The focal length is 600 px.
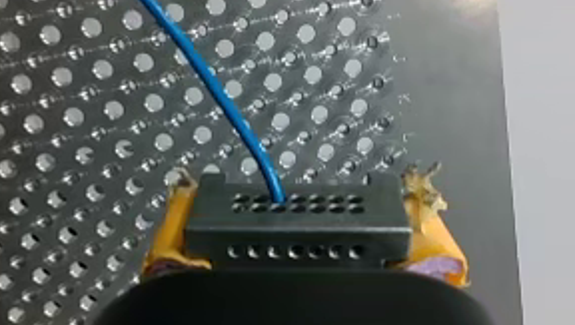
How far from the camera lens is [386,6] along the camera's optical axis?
315 millimetres

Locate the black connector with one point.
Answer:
[292,220]

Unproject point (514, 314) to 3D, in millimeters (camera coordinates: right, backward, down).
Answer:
(138, -361, 92)

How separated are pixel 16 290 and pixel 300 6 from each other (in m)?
0.216

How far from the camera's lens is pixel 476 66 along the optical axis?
1.059 ft

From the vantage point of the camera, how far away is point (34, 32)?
29.8cm

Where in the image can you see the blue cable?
[198,64]

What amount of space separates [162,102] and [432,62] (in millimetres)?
143

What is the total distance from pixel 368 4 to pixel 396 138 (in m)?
0.073

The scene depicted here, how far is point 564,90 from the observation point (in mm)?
341

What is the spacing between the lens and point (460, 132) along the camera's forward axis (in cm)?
33.2

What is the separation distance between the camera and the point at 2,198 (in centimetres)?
31.7

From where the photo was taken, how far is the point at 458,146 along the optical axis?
33.3 centimetres

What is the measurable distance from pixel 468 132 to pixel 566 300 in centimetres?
13.6

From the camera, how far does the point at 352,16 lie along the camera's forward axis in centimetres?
31.6

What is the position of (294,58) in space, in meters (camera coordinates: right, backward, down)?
(0.004, -0.320, -0.055)
